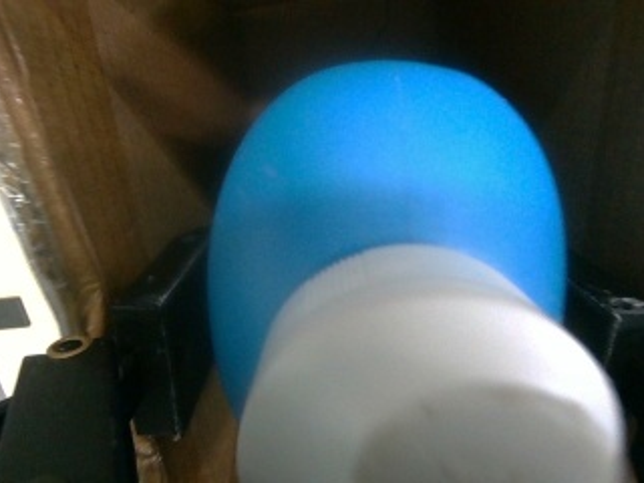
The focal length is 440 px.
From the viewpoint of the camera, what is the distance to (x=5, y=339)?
286 mm

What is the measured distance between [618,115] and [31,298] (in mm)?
314

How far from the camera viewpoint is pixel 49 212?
5.4 centimetres

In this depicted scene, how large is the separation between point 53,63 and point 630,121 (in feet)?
0.292

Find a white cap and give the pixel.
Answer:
[425, 393]

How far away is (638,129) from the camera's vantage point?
70mm

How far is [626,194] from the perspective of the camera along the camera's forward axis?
2.84 inches

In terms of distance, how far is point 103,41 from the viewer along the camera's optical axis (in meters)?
0.066

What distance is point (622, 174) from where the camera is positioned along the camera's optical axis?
7.3 centimetres

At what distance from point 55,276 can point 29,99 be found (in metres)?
0.023

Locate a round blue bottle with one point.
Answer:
[385, 182]

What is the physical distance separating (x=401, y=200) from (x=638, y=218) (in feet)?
0.124

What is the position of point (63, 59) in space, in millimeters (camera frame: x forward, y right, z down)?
(56, -34, -24)

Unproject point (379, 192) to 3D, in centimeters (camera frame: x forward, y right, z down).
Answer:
(7.2, 0.9, -0.8)

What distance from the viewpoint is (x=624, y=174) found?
0.073 meters

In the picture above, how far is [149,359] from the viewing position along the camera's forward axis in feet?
0.228
